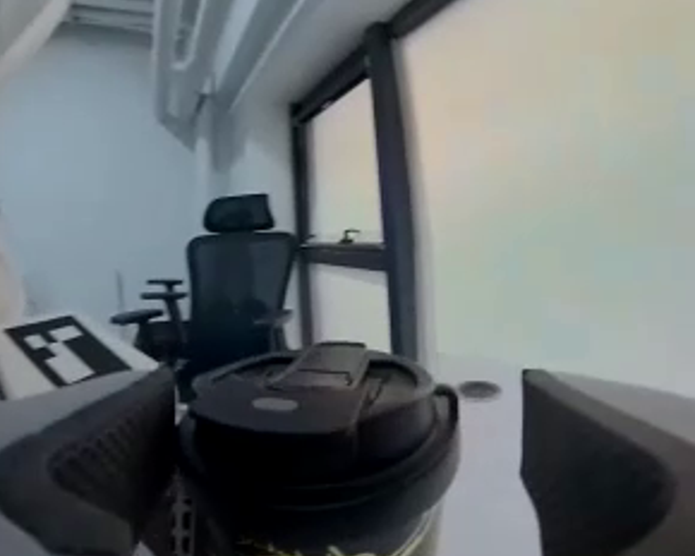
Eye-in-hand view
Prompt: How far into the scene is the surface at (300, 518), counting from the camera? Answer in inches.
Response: about 3.5 inches

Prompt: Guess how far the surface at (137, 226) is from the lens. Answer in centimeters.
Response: about 237.2 centimeters

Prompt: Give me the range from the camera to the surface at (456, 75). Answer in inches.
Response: about 38.3 inches

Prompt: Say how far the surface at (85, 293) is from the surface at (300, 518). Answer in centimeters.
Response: about 287.7 centimeters

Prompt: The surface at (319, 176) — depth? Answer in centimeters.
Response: about 192.0 centimeters

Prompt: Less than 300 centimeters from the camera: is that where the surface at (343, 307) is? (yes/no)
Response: yes

